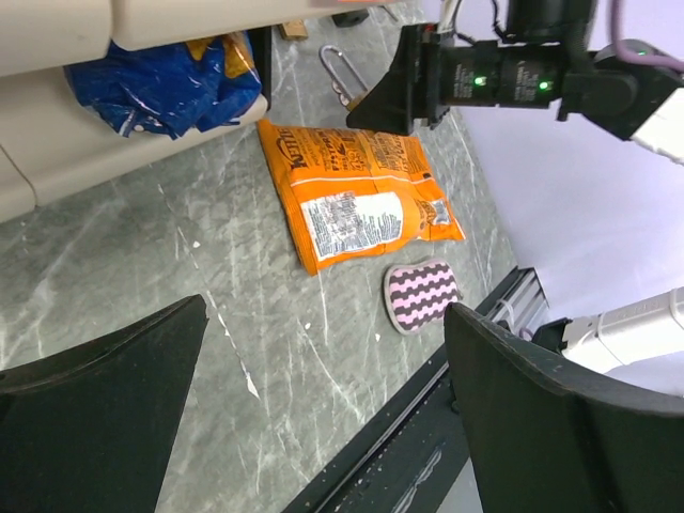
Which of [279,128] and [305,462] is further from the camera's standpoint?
[279,128]

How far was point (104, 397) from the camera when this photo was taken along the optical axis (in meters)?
0.087

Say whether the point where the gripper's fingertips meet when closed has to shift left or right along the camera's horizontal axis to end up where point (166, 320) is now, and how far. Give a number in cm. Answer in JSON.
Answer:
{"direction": "left", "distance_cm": 4.3}

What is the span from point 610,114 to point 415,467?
42.9cm

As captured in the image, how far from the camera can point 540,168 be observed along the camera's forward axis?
764mm

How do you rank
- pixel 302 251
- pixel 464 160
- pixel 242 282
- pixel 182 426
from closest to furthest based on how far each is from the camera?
pixel 182 426
pixel 242 282
pixel 302 251
pixel 464 160

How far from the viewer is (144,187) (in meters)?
0.355

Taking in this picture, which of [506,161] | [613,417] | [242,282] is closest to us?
[613,417]

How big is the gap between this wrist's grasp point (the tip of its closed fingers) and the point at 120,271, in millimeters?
247

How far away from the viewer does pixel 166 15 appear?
150 millimetres

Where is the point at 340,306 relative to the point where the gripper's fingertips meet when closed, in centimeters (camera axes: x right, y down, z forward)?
(0.6, 3.6, 32.9)

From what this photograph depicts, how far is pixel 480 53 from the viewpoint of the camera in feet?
1.280

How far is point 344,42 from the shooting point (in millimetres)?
580

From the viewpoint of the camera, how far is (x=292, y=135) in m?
0.451

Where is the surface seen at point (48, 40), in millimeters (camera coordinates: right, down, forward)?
(-88, -66, 124)

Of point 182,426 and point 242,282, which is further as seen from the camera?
point 242,282

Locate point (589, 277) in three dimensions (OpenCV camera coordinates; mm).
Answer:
(470, 34, 783)

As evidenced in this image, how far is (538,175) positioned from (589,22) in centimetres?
46.3

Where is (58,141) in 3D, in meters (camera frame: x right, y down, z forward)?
(-0.200, -0.083, 0.293)

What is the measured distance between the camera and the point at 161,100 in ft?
0.907

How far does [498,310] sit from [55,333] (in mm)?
645

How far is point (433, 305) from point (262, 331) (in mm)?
259

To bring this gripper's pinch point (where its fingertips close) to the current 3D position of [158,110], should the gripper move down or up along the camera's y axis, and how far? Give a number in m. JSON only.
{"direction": "up", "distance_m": 0.116}

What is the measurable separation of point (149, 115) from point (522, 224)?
0.735m

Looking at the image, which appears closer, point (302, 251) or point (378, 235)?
point (302, 251)

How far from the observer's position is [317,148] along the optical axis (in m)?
0.461

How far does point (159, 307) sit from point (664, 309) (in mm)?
511
